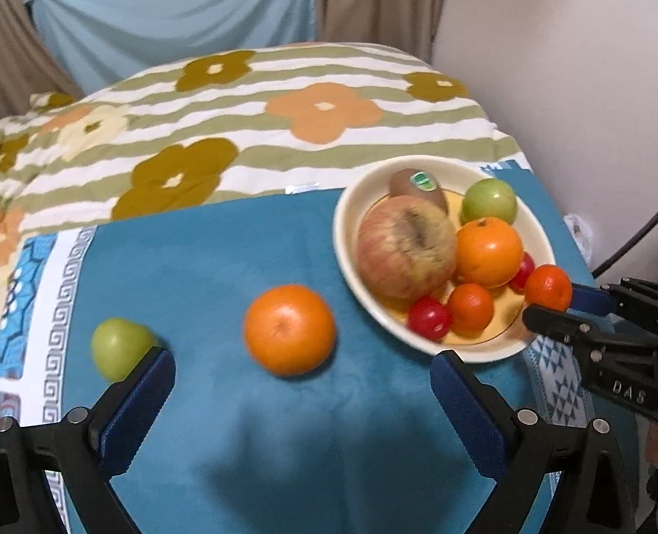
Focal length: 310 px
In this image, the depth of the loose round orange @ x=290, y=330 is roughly 175 mm.
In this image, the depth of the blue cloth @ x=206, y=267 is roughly 245 mm.
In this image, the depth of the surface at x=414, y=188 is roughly 243 mm.
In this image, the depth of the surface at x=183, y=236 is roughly 263 mm.
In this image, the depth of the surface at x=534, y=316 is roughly 163 mm.
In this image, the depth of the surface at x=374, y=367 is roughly 207 mm.
